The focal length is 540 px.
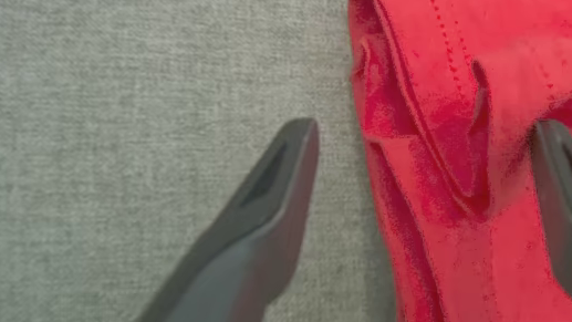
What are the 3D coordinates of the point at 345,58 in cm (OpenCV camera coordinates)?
(1.6, -2.7, 14.3)

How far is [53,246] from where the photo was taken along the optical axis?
0.124 m

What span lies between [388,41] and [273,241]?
0.067 metres

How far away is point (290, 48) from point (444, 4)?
0.135 feet

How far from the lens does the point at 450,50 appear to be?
0.408ft

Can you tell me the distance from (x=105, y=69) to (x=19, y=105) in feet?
0.061

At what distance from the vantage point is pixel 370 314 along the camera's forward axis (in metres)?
0.129

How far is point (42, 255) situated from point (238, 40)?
63mm

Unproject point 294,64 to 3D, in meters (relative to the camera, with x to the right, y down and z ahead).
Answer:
(0.002, -0.025, 0.140)

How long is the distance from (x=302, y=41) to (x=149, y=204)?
54 mm

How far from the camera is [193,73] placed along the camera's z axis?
5.34 inches

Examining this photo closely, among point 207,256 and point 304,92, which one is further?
point 304,92

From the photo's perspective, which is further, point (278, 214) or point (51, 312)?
point (51, 312)

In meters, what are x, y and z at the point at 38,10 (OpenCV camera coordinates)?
(-0.056, -0.035, 0.135)

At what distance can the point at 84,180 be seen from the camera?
0.417 feet

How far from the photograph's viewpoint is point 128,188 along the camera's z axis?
128 mm

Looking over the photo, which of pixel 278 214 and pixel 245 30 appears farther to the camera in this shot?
pixel 245 30

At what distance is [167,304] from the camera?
0.074 metres

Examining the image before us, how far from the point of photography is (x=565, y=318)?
0.419ft

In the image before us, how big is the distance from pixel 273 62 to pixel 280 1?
0.058 ft

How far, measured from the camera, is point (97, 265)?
12.4cm
